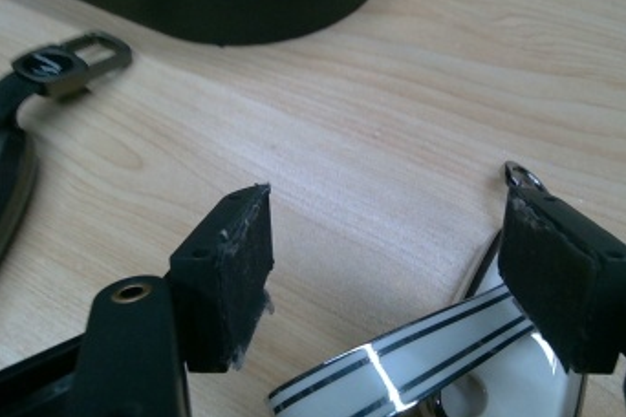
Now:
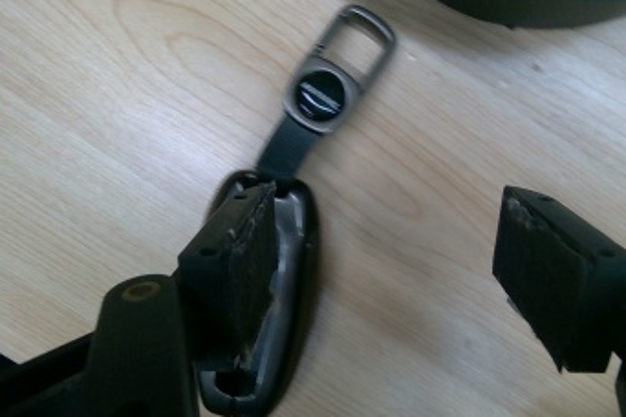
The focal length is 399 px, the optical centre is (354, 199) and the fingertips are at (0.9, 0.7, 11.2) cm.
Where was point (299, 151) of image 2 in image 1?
[19, 95]
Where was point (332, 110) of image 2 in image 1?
[58, 72]
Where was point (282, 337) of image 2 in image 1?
out of view
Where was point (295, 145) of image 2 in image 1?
[15, 91]
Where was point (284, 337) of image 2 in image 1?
out of view
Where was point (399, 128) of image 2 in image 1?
[131, 107]
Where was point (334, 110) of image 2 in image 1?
[59, 72]
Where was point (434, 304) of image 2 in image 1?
[146, 246]
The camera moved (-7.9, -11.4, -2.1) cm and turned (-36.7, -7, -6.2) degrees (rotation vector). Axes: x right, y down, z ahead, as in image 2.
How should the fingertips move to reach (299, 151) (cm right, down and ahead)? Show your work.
Same point in image 1: (19, 95)
Lens distortion: small
Corrected for the turn = (19, 95) rotated by (36.7, 7, 6.2) degrees = (-22, -317)
Parallax in y = -317 - 151 = -468 px
Pixels from centre = -317 - 199 = -516 px
Depth = (focal length * move down - pixels from centre * move ahead) / parallax = (399 * (-11.4) - (-516) * (-2.1)) / (-468) = (-4548.6 - 1083.6) / (-468) = -5632.2 / (-468) = 12.0 cm
Right of the camera = (x - centre x) * depth / focal length = (299 - 354) * 12.0 / 399 = -1.7 cm
Down from the camera = (y - centre y) * depth / focal length = (151 - 199) * 12.0 / 399 = -1.4 cm
From the fingertips = (right, down, depth) - fingertips = (-1.7, -1.4, 12.0) - (0.9, 0.7, 11.2) = (-2.6, -2.1, 0.8) cm
Is that point where the fingertips would close? maybe
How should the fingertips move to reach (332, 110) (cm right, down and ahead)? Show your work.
Same point in image 1: (58, 72)
Lens distortion: small
Corrected for the turn = (58, 72) rotated by (36.7, 7, 6.2) degrees = (14, -369)
Parallax in y = -369 - 110 = -479 px
Pixels from centre = -369 - 199 = -568 px
Depth = (focal length * move down - pixels from centre * move ahead) / parallax = (399 * (-11.4) - (-568) * (-2.1)) / (-479) = (-4548.6 - 1192.8) / (-479) = -5741.4 / (-479) = 12.0 cm
Right of the camera = (x - centre x) * depth / focal length = (332 - 354) * 12.0 / 399 = -0.7 cm
Down from the camera = (y - centre y) * depth / focal length = (110 - 199) * 12.0 / 399 = -2.7 cm
From the fingertips = (right, down, depth) - fingertips = (-0.7, -2.7, 12.0) - (0.9, 0.7, 11.2) = (-1.6, -3.4, 0.8) cm
Is that point where the fingertips would close? no
